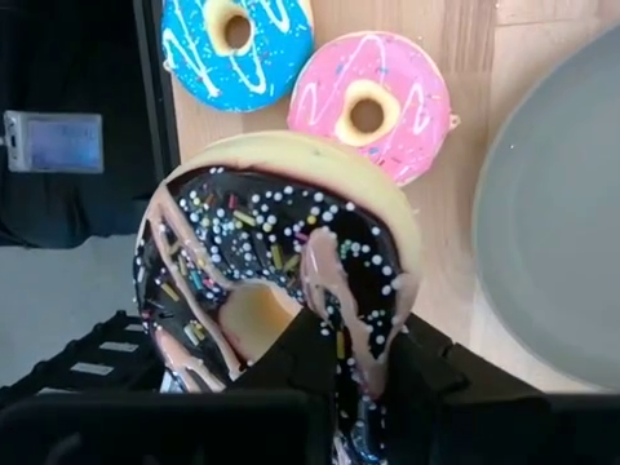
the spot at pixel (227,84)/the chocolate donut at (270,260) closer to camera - The chocolate donut at (270,260)
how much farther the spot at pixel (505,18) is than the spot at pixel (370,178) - 0.126 m
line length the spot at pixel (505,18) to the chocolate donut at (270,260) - 0.197 m
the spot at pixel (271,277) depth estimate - 0.086 m
